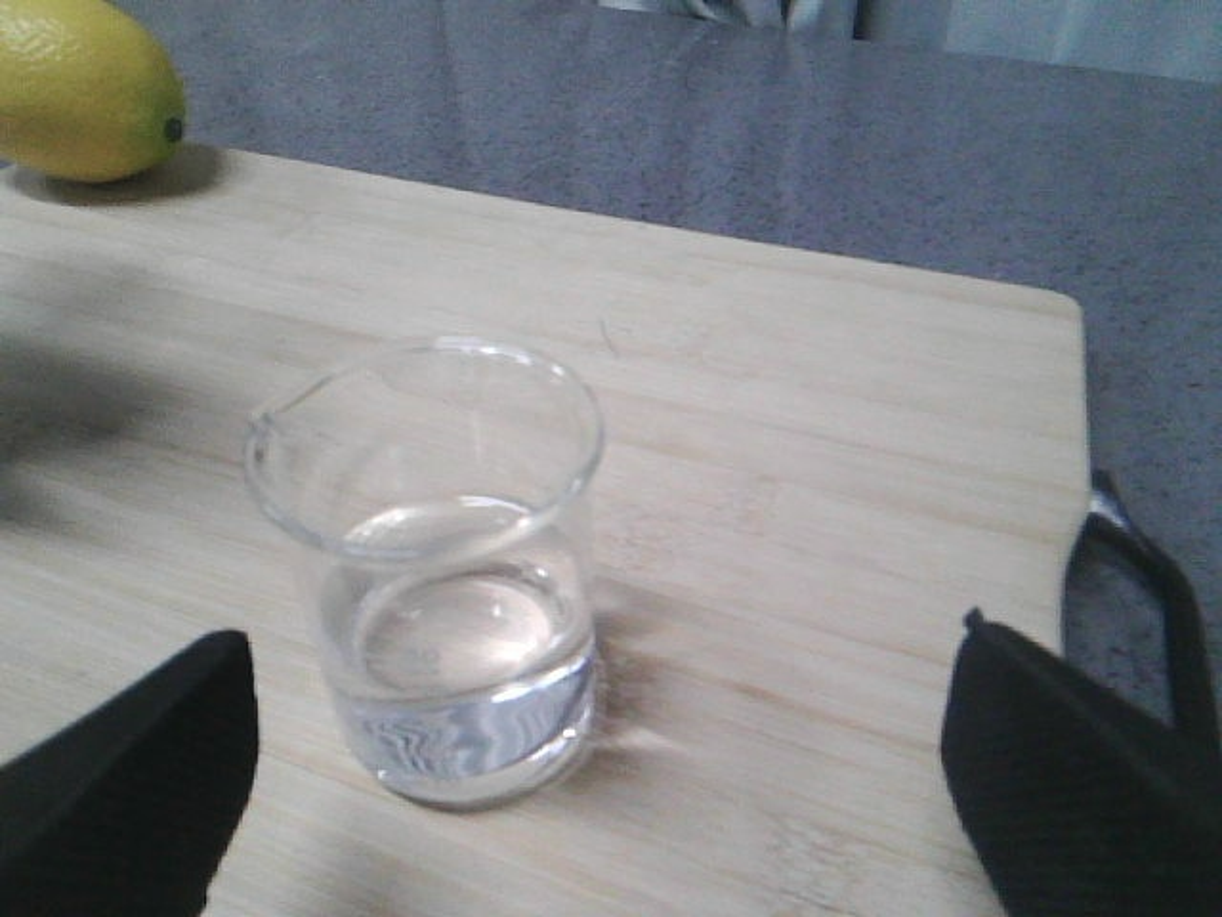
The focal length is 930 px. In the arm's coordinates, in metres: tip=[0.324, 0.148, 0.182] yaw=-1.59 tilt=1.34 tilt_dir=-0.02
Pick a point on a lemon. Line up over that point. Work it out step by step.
Lemon: pixel (90, 86)
Spot straight below the gripper: (628, 862)
Gap right in the picture ≈ -0.164 m
Gap up in the picture ≈ 0.235 m
Picture right, in the arm's axes = (cos(yaw), sin(yaw)) = (cos(-1.59), sin(-1.59)) = (-0.019, -1.000)
Picture up, in the arm's axes = (-sin(yaw), cos(yaw)) = (1.000, -0.019)
Move = gap right · picture right + gap up · picture up = -0.164 · (-0.019, -1.000) + 0.235 · (1.000, -0.019) = (0.238, 0.160) m
Target = tip + move = (0.324, 0.148) + (0.238, 0.160) = (0.562, 0.308) m
Distance to move = √(0.238² + 0.160²) = 0.287 m
Lined up before the move (within 0.02 m)? 0.287 ≥ 0.02, so no
